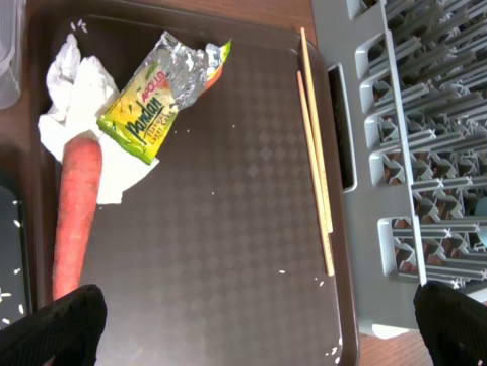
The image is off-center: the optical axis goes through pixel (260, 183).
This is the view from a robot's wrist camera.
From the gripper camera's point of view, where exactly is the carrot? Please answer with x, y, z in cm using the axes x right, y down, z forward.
(-13.7, -1.9, 25.2)

